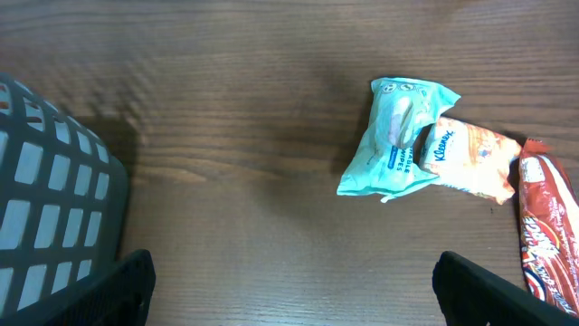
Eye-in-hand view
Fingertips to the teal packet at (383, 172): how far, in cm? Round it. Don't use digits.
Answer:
fifteen centimetres
